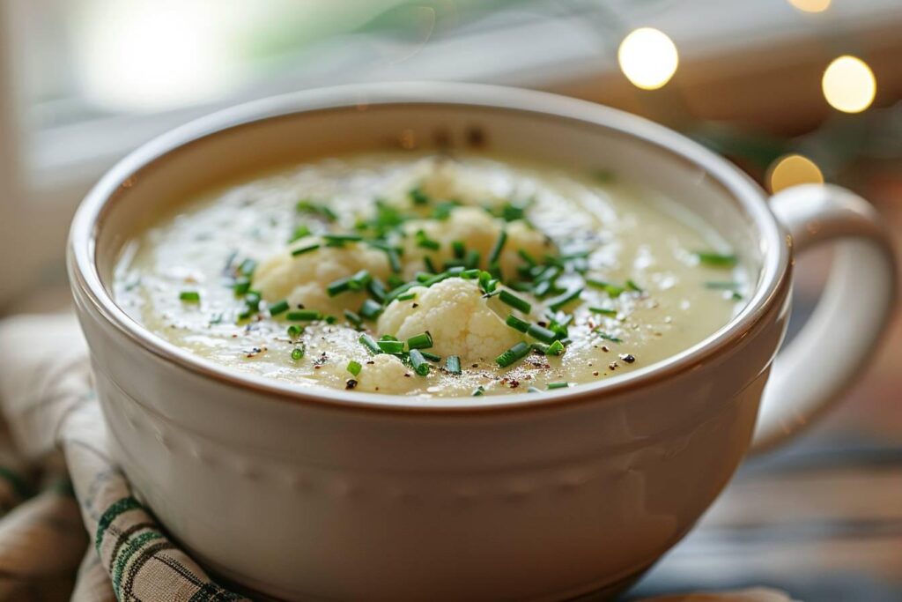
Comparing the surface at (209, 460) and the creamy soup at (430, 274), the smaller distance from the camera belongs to the surface at (209, 460).
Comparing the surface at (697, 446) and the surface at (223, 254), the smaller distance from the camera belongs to the surface at (697, 446).
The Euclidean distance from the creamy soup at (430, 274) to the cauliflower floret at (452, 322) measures 2.6cm.
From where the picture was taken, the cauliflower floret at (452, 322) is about 25.5cm away.
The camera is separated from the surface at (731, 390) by 24.3cm.
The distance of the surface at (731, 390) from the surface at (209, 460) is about 7.8cm.
